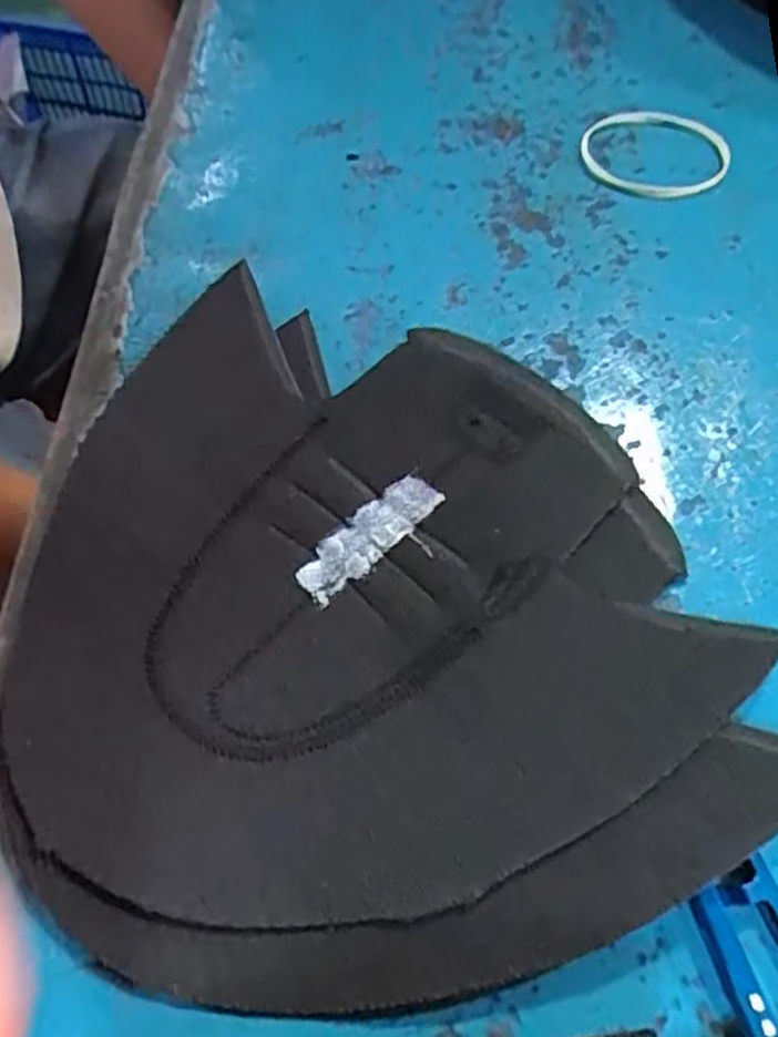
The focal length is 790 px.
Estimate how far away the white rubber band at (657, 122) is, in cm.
33.8
